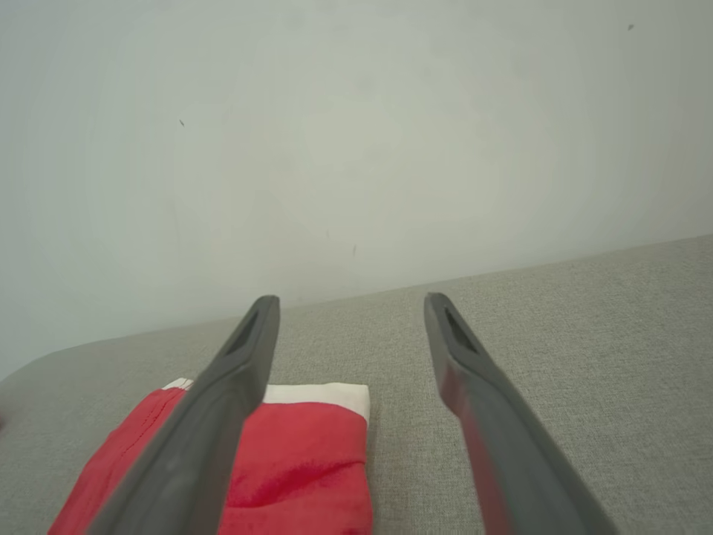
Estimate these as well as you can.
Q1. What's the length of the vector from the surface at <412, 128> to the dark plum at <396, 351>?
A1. Not in frame

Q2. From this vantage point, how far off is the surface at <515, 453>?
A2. 60 millimeters

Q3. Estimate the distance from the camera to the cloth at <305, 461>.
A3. 182 millimeters

